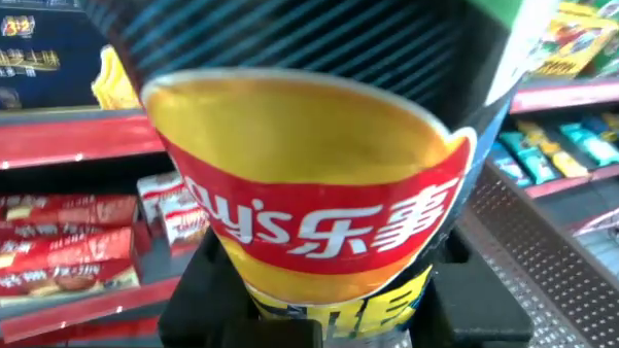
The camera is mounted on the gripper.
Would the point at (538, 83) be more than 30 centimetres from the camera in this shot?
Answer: yep
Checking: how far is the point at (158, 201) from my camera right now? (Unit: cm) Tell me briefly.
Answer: Looks like 58.4 centimetres.
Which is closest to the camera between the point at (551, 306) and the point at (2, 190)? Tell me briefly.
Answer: I'd say the point at (551, 306).
